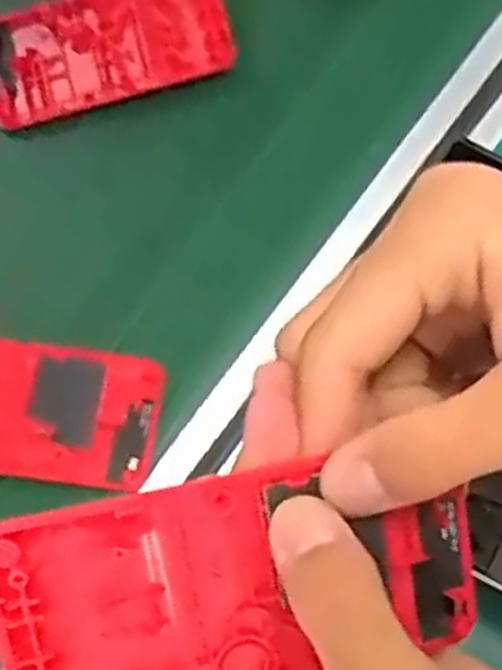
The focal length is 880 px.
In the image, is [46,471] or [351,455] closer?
[351,455]

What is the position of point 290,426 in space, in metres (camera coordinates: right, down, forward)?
(0.010, 0.023, 0.220)

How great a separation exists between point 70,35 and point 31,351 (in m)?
0.166

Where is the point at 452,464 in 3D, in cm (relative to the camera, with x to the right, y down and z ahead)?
(4.8, 3.1, 20.6)

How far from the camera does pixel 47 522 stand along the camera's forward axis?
20.4 centimetres

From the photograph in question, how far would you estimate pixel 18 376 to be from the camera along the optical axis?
424 millimetres

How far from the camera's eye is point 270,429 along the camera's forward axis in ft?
0.724

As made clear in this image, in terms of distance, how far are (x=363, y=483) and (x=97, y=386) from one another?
0.226m

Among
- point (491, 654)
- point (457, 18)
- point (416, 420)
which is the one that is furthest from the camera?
point (457, 18)

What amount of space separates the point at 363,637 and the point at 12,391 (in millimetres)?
266

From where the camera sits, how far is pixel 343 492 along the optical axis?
214 mm

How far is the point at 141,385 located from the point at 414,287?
0.739 feet

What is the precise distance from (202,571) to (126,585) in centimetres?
1.9

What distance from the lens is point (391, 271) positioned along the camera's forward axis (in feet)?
0.705

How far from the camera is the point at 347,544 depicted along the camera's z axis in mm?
206

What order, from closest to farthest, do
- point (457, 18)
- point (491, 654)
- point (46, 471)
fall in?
point (491, 654), point (46, 471), point (457, 18)

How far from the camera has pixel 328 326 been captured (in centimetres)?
22.1

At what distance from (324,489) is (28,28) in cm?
35.4

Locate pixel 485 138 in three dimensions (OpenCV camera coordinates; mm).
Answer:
(138, -112, 531)

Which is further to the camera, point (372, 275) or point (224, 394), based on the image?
point (224, 394)

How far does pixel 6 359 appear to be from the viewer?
16.88 inches

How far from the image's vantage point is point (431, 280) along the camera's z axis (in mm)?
212
